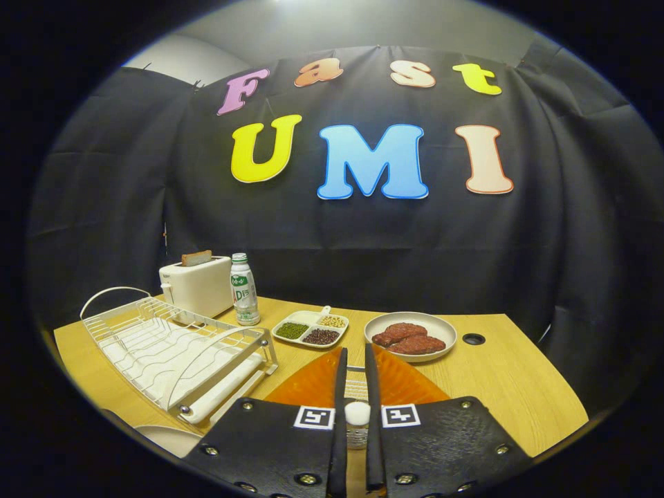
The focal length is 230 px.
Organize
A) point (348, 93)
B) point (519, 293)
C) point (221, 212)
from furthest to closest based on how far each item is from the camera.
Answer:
1. point (221, 212)
2. point (348, 93)
3. point (519, 293)

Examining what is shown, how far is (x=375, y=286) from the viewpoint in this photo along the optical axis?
0.69m

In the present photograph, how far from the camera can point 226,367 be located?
22.7cm

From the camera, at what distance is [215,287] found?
1.780 feet

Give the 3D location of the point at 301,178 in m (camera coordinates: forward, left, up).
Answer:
(0.719, 0.107, 0.270)

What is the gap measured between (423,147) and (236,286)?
695mm

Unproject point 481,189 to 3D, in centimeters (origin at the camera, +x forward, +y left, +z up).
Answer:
(56.4, -45.1, 21.7)

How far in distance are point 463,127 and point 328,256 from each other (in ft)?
2.22

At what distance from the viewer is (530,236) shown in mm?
517

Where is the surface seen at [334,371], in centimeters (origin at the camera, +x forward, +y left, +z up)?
(10.2, 0.1, -7.3)

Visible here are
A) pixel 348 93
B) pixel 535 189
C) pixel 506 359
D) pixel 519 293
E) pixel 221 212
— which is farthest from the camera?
pixel 221 212

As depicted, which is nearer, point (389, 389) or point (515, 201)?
point (389, 389)

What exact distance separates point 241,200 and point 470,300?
2.915 ft

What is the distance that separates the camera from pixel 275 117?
0.72 metres

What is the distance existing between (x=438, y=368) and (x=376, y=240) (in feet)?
1.51

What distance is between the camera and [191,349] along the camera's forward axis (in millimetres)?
347

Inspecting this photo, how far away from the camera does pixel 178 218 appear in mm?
862

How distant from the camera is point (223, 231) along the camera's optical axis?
32.05 inches

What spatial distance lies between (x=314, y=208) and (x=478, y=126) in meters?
0.65

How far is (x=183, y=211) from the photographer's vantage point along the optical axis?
0.85 metres

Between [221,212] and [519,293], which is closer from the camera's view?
[519,293]

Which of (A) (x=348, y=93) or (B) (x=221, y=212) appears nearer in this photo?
(A) (x=348, y=93)

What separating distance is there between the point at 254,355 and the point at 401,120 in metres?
0.83
